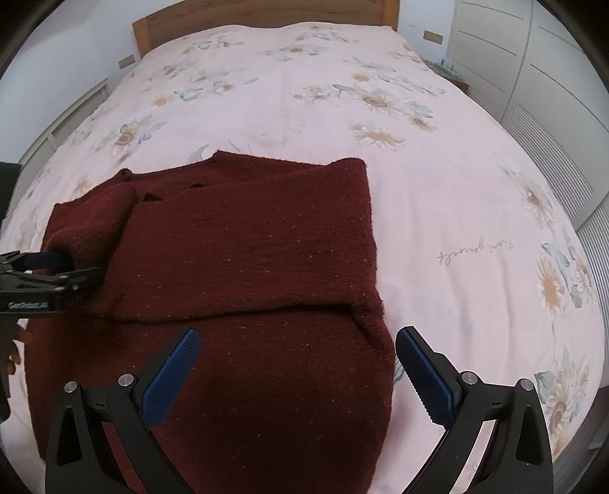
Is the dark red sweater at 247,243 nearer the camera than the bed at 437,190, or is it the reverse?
The dark red sweater is in front.
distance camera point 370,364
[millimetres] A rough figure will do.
About 160mm from the camera.
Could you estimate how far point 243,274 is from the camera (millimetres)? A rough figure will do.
Roughly 199mm from the viewpoint.
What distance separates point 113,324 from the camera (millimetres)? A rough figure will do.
179mm.
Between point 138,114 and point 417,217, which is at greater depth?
The farther one is point 138,114.
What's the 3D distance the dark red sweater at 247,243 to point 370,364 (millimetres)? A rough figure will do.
148mm or so.
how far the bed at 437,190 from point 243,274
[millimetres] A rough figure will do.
About 252mm apart.
